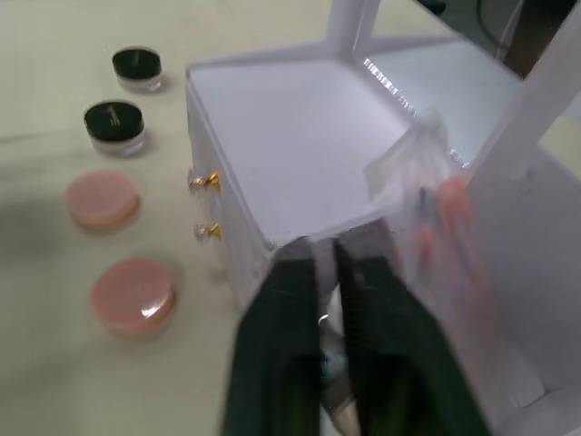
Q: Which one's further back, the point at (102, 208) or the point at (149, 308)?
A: The point at (102, 208) is more distant.
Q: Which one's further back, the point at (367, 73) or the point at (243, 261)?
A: The point at (367, 73) is more distant.
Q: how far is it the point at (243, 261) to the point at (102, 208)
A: That's roughly 0.165 m.
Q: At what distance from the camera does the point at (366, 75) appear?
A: About 0.268 m from the camera.
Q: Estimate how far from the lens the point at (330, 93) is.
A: 0.252 m or so.
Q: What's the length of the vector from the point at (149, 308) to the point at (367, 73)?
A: Best guess: 0.235 m.
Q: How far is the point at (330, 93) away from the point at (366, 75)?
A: I get 0.038 m.
